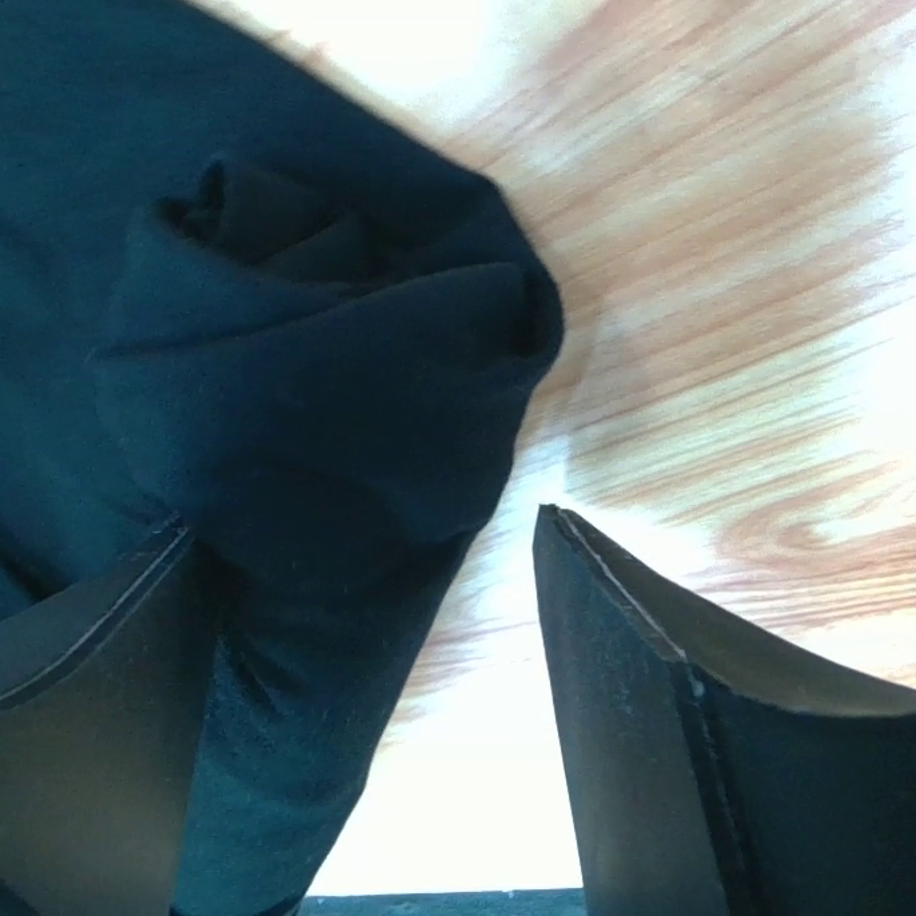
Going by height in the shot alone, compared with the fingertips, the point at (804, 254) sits higher.
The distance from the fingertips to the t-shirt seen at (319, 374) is 3 cm.
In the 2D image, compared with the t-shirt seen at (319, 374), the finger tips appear lower.
